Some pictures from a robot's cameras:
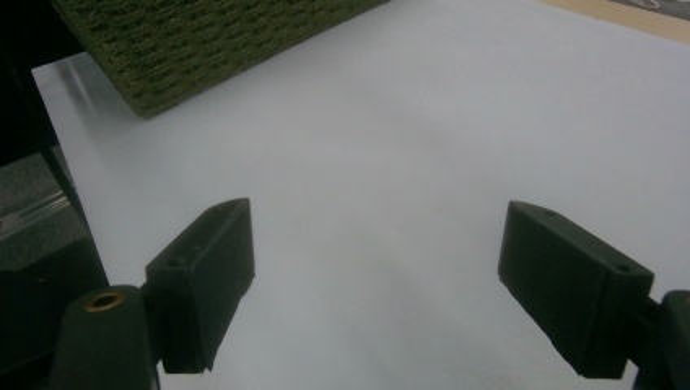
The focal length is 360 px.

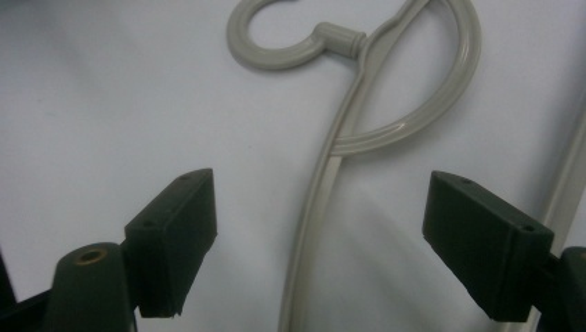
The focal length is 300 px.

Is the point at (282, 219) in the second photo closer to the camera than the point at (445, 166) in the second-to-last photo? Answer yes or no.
Yes
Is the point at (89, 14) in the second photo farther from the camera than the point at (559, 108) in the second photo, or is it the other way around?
point at (89, 14) in the second photo
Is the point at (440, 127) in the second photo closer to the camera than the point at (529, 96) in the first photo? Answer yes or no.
Yes
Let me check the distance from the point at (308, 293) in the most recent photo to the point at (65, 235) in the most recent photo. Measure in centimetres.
12.3
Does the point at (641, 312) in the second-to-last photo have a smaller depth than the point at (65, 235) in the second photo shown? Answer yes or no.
Yes
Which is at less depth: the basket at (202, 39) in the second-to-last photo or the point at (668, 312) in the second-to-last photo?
point at (668, 312) in the second-to-last photo
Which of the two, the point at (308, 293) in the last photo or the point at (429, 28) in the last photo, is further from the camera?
point at (429, 28) in the last photo
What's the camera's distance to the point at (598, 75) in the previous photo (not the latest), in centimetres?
31.0
